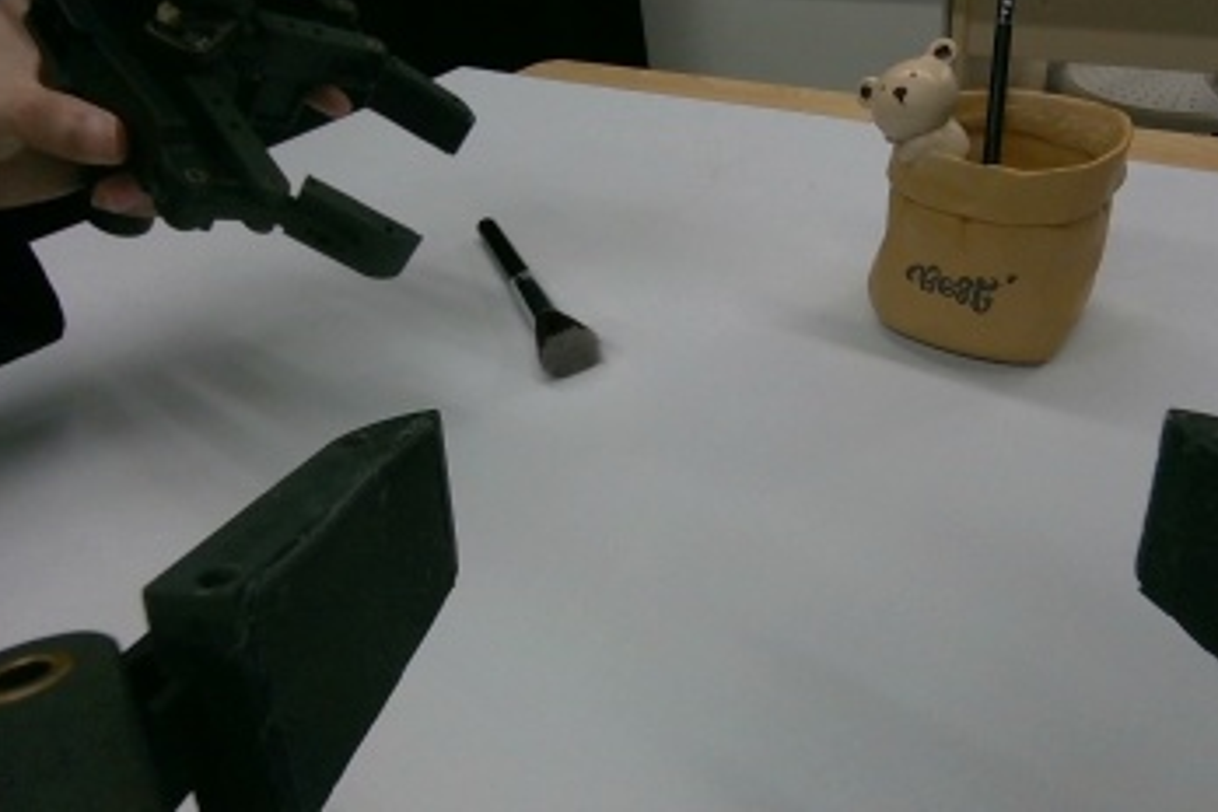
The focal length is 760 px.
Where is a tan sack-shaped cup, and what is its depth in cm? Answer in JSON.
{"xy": [999, 225], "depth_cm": 24.4}
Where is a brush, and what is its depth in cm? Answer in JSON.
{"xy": [565, 337], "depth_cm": 29.8}
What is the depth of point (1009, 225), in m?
0.243
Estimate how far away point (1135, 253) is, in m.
0.326
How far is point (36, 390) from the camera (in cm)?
34.1
